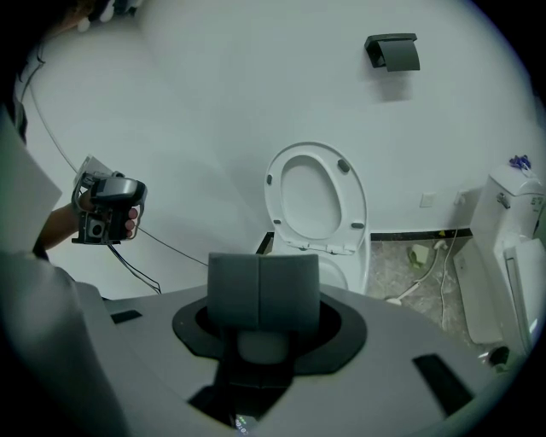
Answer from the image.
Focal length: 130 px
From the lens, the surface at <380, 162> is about 49.1 cm away.
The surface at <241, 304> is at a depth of 6.6 cm.
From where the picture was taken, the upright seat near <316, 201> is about 45.3 cm away.
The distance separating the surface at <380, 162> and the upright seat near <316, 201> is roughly 42.0 cm.
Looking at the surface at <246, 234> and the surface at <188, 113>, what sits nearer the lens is the surface at <188, 113>.
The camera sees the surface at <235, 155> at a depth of 76.8 cm.
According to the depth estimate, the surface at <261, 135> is 62.4 cm from the camera.
